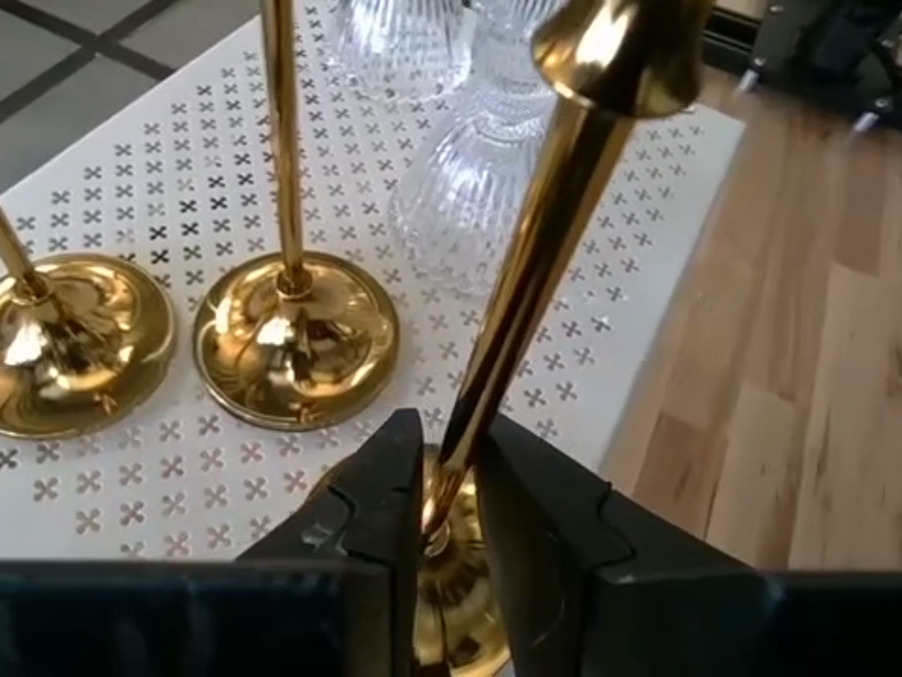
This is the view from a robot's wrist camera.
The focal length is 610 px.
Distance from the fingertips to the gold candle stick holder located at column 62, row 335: 12.7cm.
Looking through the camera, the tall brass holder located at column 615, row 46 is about 4.7cm away.
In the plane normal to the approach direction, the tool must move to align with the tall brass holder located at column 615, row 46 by 0.7cm right and 6.1cm up.
